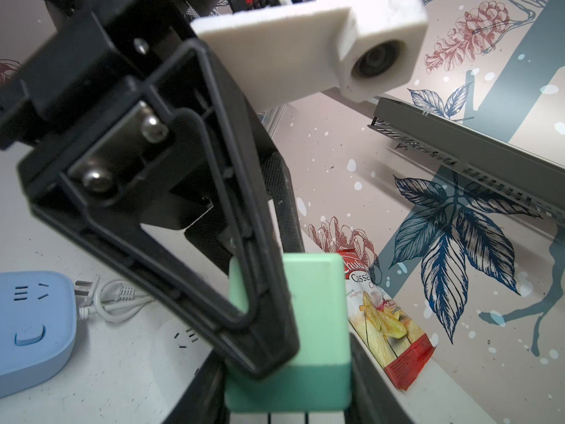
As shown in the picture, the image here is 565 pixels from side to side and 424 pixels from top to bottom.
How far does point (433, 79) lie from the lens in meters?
0.574

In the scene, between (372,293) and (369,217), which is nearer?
(372,293)

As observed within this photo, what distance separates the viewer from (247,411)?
0.073 metres

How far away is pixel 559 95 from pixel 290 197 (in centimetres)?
65.0

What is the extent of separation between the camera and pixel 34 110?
0.223 ft

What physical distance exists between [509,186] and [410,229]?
0.808ft

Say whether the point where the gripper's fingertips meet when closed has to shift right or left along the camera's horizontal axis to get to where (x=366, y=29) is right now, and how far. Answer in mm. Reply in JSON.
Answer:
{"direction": "right", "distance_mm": 29}

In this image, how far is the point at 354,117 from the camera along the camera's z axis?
2.289 feet

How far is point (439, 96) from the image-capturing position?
0.565 meters

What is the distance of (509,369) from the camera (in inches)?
18.37

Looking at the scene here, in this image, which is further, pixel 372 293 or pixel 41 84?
pixel 372 293

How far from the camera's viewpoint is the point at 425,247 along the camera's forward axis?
0.571 metres

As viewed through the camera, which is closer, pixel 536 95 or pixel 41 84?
pixel 41 84

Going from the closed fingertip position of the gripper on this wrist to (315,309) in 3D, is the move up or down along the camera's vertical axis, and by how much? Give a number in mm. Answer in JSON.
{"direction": "up", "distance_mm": 19}

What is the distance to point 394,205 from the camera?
2.032 ft

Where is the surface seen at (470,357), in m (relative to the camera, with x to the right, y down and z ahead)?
(0.405, 0.292, 0.505)

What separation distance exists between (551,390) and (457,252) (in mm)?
263

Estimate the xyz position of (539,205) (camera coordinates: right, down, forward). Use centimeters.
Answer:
(38.3, -0.9, 34.3)

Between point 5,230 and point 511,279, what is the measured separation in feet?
2.711

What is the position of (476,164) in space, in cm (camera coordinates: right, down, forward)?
(32.3, -7.4, 38.6)

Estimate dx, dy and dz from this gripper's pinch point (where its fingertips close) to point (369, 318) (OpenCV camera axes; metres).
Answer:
(0.166, 0.142, 0.360)

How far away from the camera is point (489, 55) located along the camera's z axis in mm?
509

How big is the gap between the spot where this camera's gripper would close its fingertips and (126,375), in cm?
22.9

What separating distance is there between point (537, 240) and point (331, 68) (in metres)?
0.603

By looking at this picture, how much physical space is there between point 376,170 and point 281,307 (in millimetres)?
660
